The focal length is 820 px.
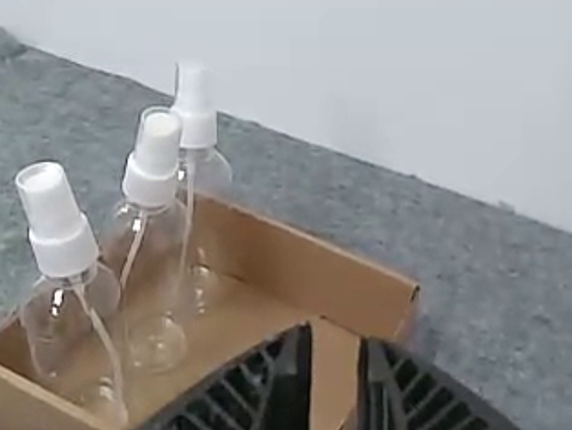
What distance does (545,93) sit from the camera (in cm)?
52.7

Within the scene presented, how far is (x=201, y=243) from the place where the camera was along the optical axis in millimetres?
495

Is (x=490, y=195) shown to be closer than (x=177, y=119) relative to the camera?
No

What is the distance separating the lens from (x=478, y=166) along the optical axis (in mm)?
580

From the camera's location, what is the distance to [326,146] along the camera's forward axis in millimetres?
622

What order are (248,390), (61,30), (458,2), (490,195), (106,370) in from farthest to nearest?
(61,30)
(490,195)
(458,2)
(106,370)
(248,390)

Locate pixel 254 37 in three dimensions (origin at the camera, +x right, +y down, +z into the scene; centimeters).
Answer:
(-2.3, -12.8, 59.4)

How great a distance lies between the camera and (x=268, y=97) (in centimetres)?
61.9

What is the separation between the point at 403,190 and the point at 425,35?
0.115m

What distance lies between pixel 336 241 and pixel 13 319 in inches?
8.32

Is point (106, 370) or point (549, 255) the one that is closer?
point (106, 370)

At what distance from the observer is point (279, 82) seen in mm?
609

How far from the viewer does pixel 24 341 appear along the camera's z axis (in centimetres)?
40.3

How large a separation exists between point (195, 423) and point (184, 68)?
0.314 meters

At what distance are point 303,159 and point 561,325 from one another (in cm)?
22.1

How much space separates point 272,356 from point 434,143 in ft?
1.567

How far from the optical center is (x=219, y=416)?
0.108 metres

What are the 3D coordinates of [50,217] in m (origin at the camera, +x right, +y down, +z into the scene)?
(-0.087, 0.001, 0.323)

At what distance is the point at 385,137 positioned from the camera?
59.8 cm

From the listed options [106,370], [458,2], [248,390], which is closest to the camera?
[248,390]

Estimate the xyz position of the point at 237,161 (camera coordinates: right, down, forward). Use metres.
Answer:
(-0.034, -0.038, 0.594)

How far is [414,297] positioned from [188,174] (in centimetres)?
13.5

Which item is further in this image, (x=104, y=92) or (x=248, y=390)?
(x=104, y=92)
